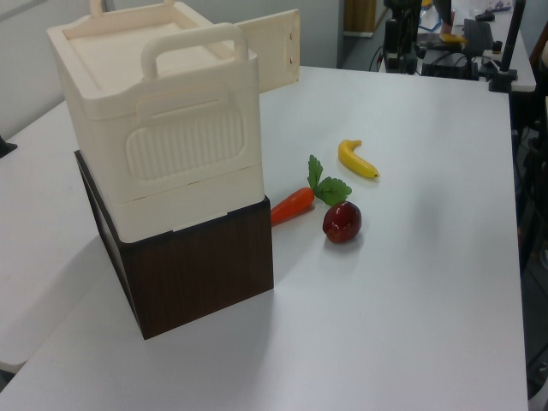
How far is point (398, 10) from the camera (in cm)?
101.5
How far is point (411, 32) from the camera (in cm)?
110.7
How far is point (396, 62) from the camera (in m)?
1.064
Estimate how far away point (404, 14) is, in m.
1.024
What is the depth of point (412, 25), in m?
1.077
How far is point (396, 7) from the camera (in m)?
1.014
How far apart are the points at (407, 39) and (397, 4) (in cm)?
12.6
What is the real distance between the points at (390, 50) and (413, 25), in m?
0.105
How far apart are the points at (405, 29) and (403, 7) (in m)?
0.045
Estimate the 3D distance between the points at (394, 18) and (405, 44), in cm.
11.5
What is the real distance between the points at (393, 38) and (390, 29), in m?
0.017
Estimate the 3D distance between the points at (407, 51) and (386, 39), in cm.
13.3
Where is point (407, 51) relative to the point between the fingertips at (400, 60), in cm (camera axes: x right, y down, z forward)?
2.1, -2.6, 2.7
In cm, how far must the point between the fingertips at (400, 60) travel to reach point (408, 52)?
4.3
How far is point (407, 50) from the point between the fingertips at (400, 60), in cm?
4.4
